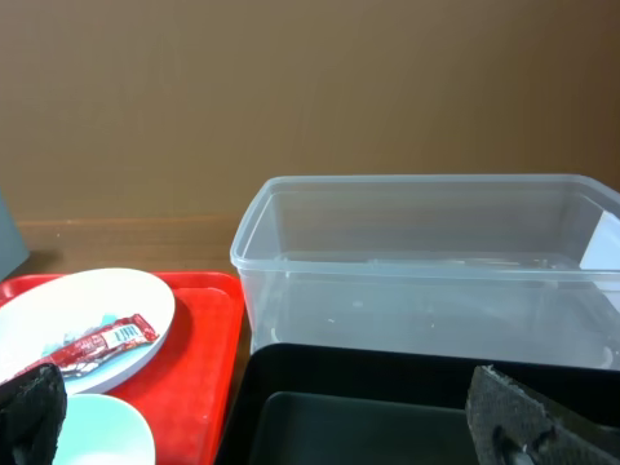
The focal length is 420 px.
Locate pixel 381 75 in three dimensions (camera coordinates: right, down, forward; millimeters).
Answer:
(89, -198, 540)

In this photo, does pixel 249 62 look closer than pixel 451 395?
No

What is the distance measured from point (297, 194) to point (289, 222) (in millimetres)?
36

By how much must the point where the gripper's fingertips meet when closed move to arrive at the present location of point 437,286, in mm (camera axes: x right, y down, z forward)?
(93, 1, 192)

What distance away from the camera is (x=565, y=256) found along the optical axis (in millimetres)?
440

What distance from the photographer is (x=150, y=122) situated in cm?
56.6

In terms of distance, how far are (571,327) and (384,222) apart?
0.640ft

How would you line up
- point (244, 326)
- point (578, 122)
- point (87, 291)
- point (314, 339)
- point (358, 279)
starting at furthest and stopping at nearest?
point (578, 122)
point (87, 291)
point (244, 326)
point (314, 339)
point (358, 279)

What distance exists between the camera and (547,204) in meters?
0.427

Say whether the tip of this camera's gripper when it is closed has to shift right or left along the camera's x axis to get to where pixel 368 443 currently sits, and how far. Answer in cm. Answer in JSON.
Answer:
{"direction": "right", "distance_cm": 4.8}

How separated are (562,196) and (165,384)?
1.305 ft

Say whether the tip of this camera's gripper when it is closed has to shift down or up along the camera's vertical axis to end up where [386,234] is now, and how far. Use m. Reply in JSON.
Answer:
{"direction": "up", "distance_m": 0.033}

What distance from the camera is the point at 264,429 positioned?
0.291 meters

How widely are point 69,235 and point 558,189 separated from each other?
61.0 centimetres

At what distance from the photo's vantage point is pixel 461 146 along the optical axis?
0.581 m

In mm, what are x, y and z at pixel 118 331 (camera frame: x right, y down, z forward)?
(-172, 89, 360)

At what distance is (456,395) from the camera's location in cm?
30.3

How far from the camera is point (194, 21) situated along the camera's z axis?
0.509 meters

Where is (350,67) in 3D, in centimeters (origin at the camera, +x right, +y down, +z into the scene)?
(5.0, -20.8, 53.6)

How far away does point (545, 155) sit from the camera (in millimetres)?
585

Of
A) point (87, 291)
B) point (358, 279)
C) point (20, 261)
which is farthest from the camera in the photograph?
point (20, 261)

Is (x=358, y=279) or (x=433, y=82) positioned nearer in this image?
(x=358, y=279)

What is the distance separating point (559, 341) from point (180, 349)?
29.8 centimetres

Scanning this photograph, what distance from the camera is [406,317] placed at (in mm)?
302

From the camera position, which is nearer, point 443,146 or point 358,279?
point 358,279

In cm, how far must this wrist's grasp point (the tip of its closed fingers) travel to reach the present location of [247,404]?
20.7

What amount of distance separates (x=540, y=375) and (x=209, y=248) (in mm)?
377
